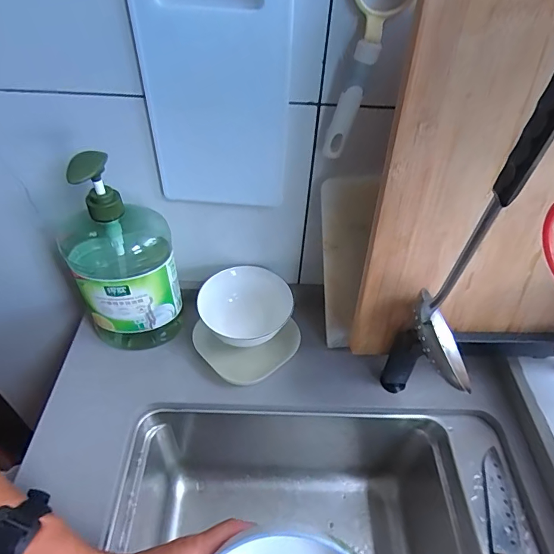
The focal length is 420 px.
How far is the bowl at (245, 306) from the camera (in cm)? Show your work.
Edge pixels: (196, 305), (294, 305)
Real size ≈ 13.6 cm
Size in pixels = 294 - 196 = 98 px
Distance = focal length * real size / size in pixels = 420 * 13.6 / 98 = 58.3 cm
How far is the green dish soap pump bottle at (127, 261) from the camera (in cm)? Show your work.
Edge pixels: (76, 155), (162, 344)
Real size ≈ 25.1 cm
Size in pixels = sqrt((162 - 76)^2 + (344 - 155)^2) = 208 px
Distance = focal length * real size / size in pixels = 420 * 25.1 / 208 = 50.7 cm
